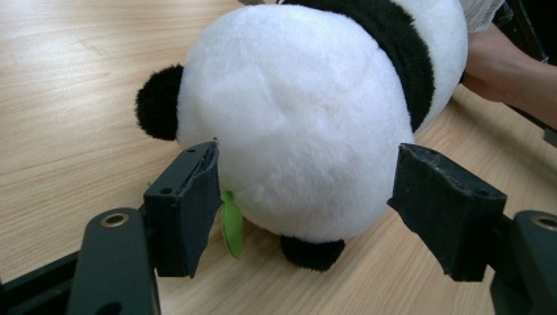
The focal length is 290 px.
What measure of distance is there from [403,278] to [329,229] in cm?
9.0

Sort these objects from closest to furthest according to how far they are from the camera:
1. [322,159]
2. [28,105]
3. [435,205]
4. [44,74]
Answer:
[435,205] → [322,159] → [28,105] → [44,74]

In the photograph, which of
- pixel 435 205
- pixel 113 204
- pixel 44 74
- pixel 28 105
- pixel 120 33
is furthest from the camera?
pixel 120 33

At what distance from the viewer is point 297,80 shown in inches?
4.69

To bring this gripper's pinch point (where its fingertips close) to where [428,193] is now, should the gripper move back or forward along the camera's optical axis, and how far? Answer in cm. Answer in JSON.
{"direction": "back", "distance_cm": 3.1}

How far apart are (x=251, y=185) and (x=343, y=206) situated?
44 mm

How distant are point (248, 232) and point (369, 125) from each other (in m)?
0.099

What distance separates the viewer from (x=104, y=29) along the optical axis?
0.265m

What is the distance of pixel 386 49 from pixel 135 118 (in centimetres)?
17.4

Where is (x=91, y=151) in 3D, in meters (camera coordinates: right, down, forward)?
(-0.119, -0.004, 0.180)

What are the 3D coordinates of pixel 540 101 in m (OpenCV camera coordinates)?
(0.270, -0.058, 0.292)

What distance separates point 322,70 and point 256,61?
28mm

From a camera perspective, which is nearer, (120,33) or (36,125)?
(36,125)

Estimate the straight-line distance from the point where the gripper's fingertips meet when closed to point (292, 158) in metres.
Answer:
0.011

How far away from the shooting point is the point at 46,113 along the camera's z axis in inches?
7.37

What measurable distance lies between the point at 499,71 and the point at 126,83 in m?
0.372

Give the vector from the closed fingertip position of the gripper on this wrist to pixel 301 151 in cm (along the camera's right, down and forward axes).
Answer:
(0.0, -1.0, 0.7)

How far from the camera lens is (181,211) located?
0.227ft

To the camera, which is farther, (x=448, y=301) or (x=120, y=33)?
(x=120, y=33)

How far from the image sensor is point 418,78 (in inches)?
6.46

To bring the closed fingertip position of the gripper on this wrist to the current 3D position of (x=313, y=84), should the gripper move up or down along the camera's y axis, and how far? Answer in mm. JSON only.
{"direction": "up", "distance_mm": 38}

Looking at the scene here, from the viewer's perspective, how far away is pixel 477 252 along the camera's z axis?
71 millimetres

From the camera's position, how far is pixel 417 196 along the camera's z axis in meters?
0.087

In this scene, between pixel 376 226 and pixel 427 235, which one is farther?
pixel 376 226

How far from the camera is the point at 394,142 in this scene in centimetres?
13.9

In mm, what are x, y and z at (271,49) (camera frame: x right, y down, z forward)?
(-3, -47, 122)

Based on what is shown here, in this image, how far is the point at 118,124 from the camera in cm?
20.0
